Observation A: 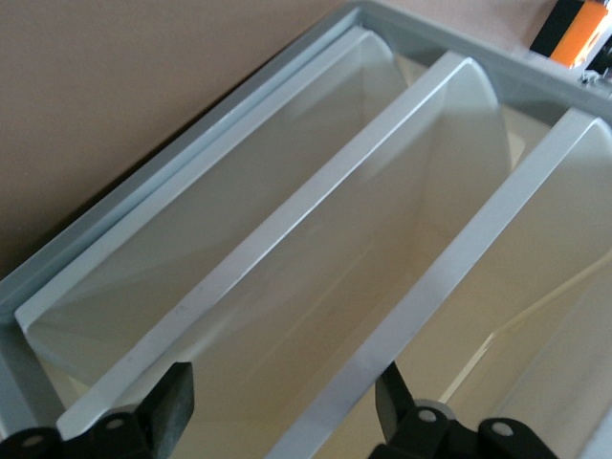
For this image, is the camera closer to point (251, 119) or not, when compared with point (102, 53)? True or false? False
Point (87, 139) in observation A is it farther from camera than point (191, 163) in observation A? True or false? False
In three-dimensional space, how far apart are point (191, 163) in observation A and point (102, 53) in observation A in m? About 0.066 m
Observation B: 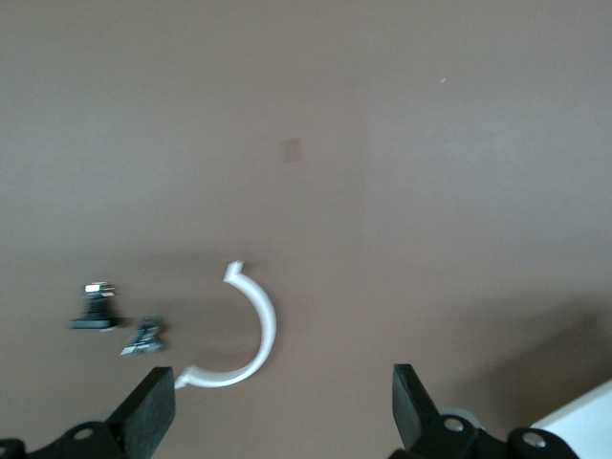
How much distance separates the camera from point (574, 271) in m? About 0.493 m
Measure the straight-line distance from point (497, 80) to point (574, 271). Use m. About 0.272 m
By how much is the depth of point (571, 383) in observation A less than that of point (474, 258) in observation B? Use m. 0.332 m
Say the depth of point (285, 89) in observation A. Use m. About 0.216 m
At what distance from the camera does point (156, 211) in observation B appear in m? About 0.508 m
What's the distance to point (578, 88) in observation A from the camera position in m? About 0.184 m
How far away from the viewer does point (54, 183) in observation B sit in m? About 0.509 m
